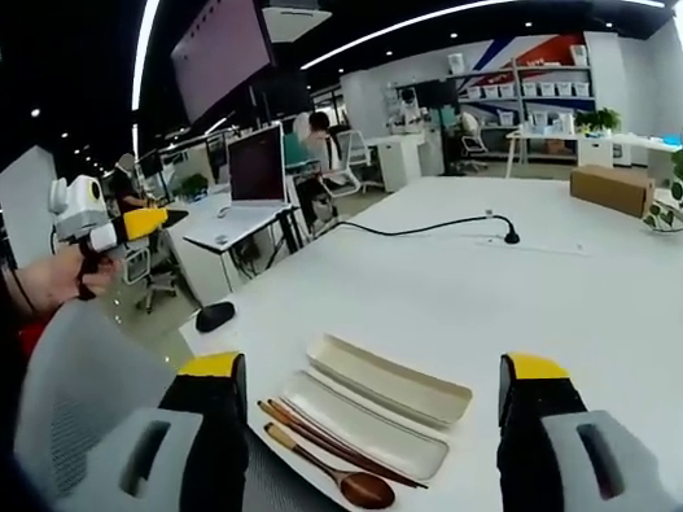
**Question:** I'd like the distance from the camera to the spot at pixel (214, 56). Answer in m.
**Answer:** Depth: 0.635 m.

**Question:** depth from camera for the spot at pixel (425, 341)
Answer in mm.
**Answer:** Around 379 mm.

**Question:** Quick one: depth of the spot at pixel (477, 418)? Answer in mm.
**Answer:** Its depth is about 244 mm.

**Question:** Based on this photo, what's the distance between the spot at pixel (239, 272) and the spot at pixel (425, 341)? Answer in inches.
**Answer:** The distance is about 85.0 in.

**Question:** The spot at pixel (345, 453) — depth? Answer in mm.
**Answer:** Roughly 251 mm.

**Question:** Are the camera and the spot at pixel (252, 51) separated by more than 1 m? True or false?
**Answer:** false

